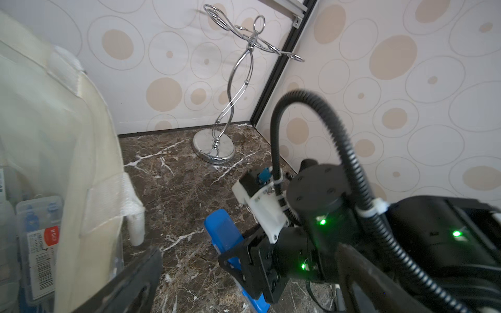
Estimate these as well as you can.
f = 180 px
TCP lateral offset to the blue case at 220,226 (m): 0.047 left
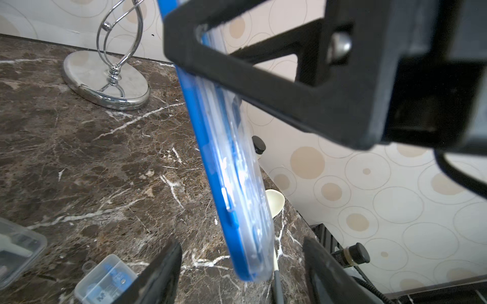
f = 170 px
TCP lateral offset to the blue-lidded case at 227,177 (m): 0.006 left
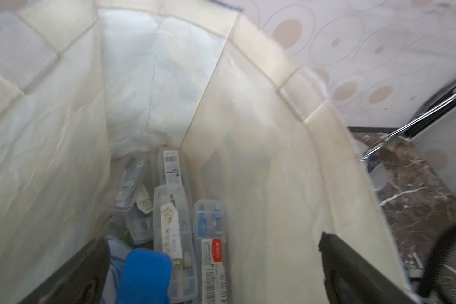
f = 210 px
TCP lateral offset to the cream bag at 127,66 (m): 0.099 left
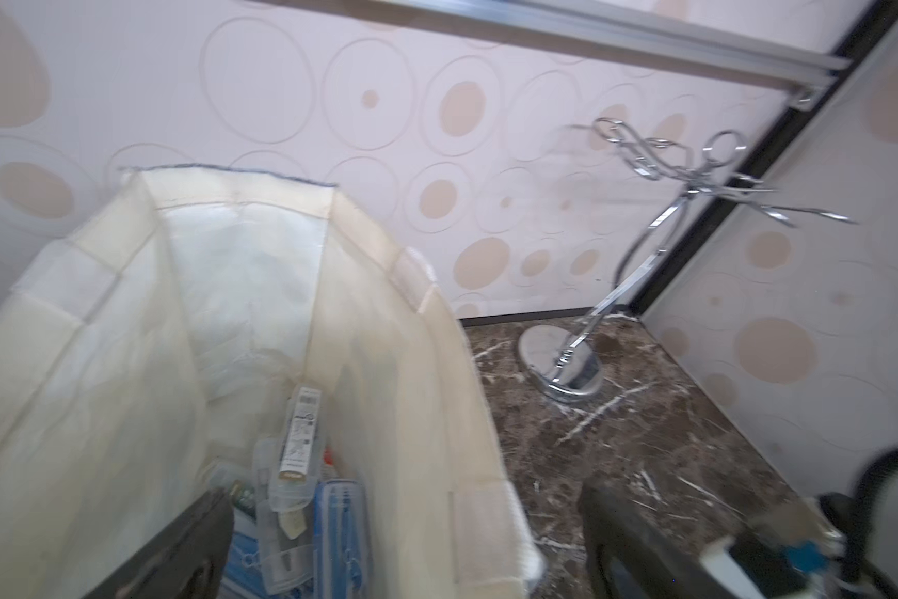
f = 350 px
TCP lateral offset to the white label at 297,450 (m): 0.106 left
